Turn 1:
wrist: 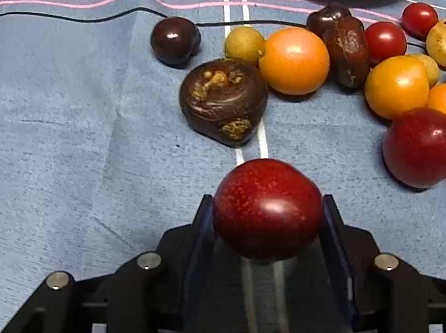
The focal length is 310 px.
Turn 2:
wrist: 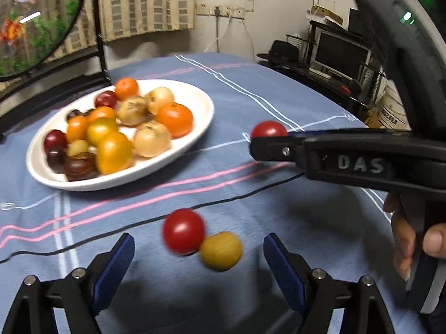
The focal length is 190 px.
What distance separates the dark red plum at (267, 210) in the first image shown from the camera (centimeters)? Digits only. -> 9.7
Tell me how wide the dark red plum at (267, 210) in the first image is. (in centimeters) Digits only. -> 3.8
